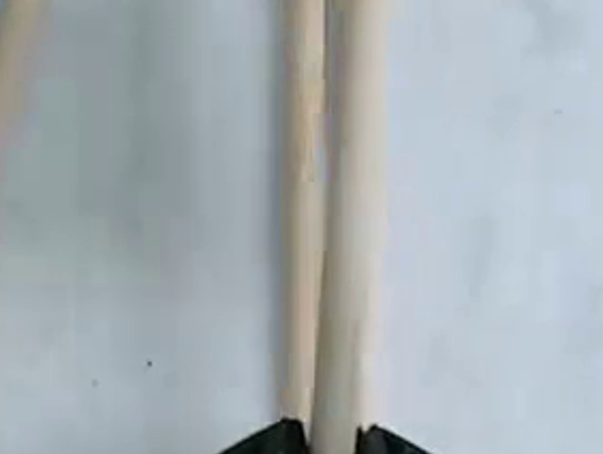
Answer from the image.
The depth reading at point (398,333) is 17.6cm.
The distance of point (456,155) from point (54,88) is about 7.0cm.
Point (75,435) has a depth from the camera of 17.9cm.
